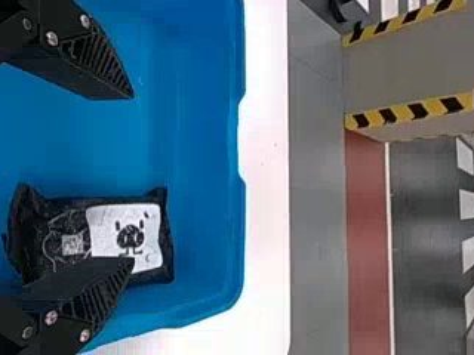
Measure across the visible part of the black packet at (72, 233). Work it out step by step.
Real span ~ 12.3 cm
Endpoints: (8, 233), (171, 235)
Apparent span = sqrt((171 - 8)**2 + (235 - 233)**2) = 163 px
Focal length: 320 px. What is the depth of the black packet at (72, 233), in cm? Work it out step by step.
Depth = focal length * real span / apparent span = 320 * 12.3 / 163 = 24.1 cm
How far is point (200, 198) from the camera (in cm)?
32.2
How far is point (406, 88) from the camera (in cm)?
206.3
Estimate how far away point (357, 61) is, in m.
2.309
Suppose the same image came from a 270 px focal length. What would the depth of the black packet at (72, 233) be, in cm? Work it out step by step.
Depth = focal length * real span / apparent span = 270 * 12.3 / 163 = 20.4 cm
